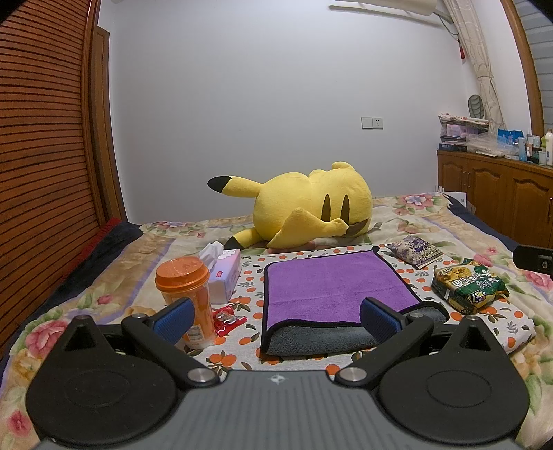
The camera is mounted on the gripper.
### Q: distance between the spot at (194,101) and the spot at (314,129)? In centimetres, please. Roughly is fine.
~90cm

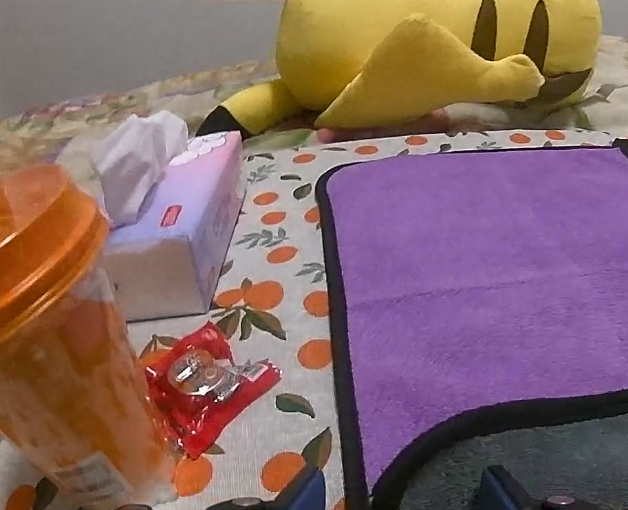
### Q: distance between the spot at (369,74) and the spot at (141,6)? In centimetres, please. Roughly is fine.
~131cm

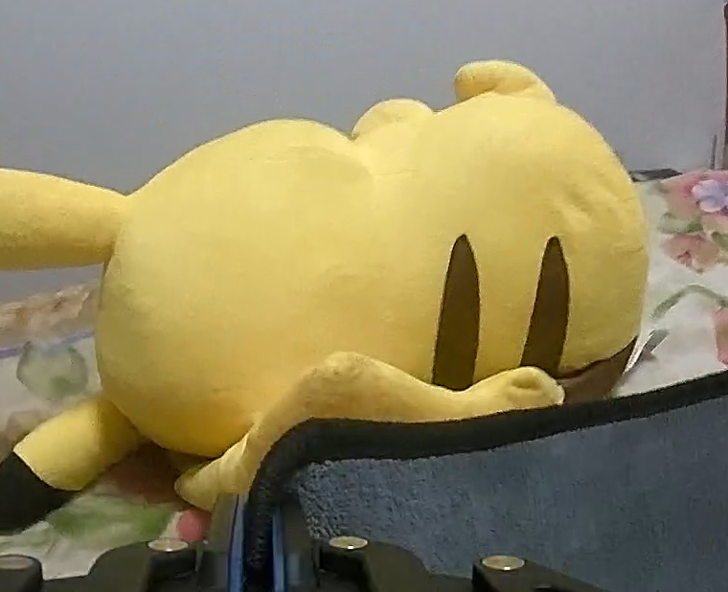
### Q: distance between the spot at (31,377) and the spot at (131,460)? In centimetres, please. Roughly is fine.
~18cm

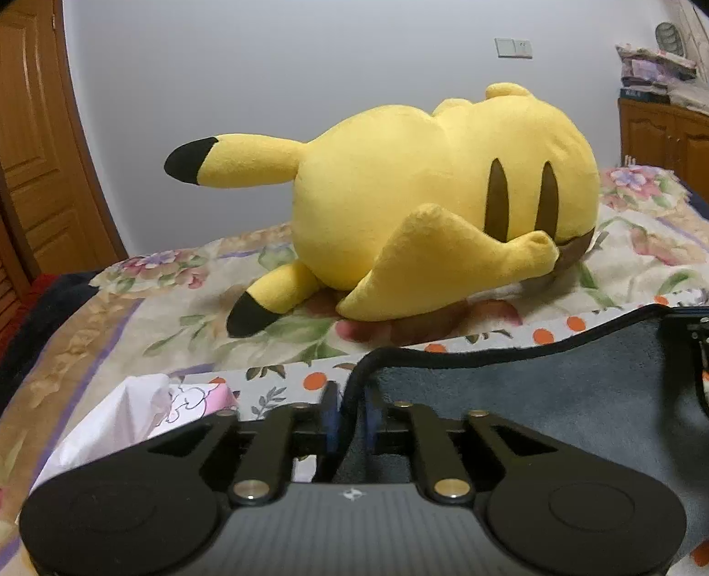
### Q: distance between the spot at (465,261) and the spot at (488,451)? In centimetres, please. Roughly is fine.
~22cm

